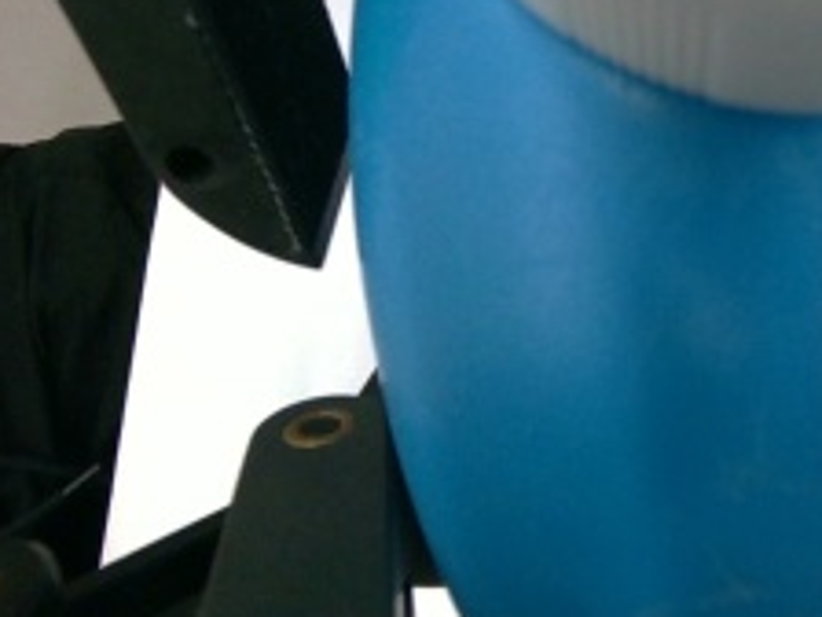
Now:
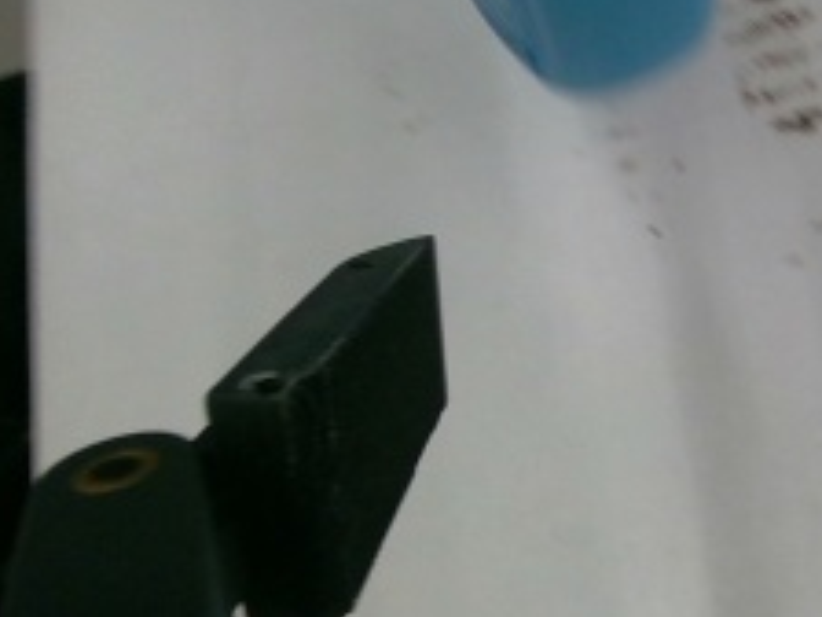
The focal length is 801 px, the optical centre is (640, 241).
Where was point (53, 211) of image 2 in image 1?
[158, 319]
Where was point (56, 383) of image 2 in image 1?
[132, 496]
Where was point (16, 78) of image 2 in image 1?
[123, 131]
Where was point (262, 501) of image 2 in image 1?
on the gripper
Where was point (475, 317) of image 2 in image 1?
hidden
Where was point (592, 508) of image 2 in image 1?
out of view
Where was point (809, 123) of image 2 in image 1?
out of view
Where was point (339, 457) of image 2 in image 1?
on the gripper
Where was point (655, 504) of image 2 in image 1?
out of view
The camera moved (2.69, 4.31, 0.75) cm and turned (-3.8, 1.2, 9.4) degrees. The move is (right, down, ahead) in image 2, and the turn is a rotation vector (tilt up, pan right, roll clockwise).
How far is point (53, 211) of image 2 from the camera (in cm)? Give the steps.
Match in image 1: (158, 319)
Lens distortion: small
Without the rotation = (158, 319) rotated by (3.8, -1.2, -9.4) degrees = (154, 346)
Disparity in y = 346 - 211 = 135 px
Pixels from centre = 346 - 241 = 105 px
Depth = (focal length · move down - pixels from centre · move ahead) / disparity = (801 · 4.31 - 105 · 0.75) / 135 = (3452.31 - 78.75) / 135 = 3373.56 / 135 = 25.0 cm
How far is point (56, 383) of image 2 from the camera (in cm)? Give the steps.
Match in image 1: (132, 496)
Lens distortion: small
Without the rotation = (132, 496) rotated by (3.8, -1.2, -9.4) degrees = (164, 521)
Disparity in y = 521 - 383 = 138 px
Pixels from centre = 521 - 241 = 280 px
Depth = (focal length · move down - pixels from centre · move ahead) / disparity = (801 · 4.31 - 280 · 0.75) / 138 = (3452.31 - 210) / 138 = 3242.31 / 138 = 23.5 cm
